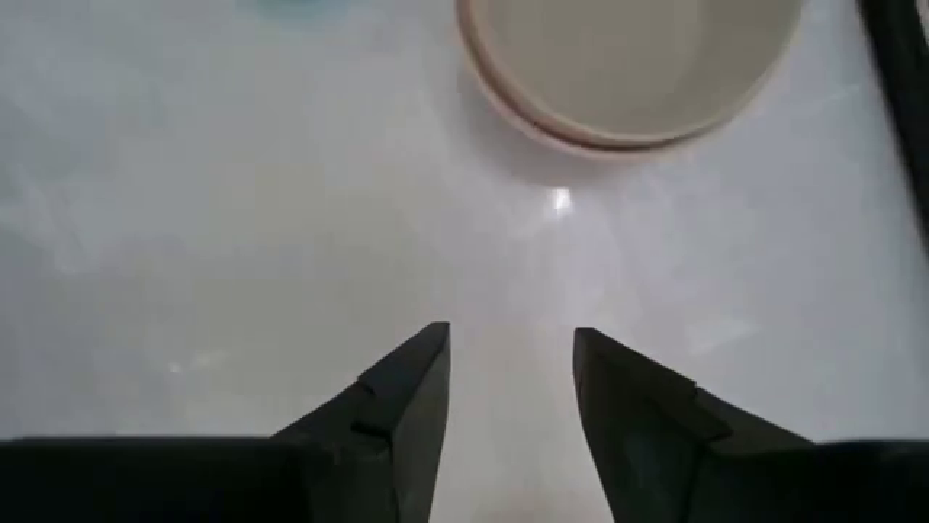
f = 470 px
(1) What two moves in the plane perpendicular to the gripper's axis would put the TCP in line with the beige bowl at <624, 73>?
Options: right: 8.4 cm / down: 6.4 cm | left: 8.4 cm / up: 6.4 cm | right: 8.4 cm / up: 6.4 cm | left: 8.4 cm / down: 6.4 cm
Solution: right: 8.4 cm / up: 6.4 cm
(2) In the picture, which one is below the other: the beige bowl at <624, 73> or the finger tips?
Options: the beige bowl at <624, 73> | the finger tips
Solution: the finger tips
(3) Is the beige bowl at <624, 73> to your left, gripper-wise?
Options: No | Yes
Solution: No
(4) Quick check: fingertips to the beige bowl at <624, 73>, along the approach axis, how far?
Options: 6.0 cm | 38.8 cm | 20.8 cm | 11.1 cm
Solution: 20.8 cm
